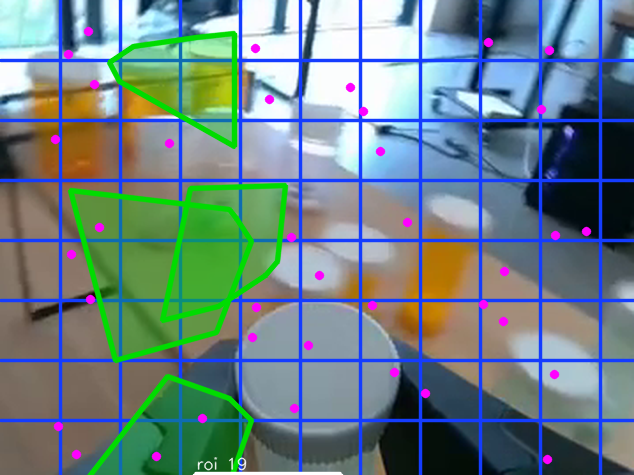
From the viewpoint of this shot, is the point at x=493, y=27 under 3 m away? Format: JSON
{"estimate": false}
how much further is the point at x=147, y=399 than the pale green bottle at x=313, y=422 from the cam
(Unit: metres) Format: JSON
{"estimate_m": 0.305}
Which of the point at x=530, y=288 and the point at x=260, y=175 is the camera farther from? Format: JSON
{"estimate": "point at x=260, y=175"}
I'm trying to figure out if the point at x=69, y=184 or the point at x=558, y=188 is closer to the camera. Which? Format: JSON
{"estimate": "point at x=69, y=184"}
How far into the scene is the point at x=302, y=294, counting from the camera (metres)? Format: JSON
{"estimate_m": 0.185}
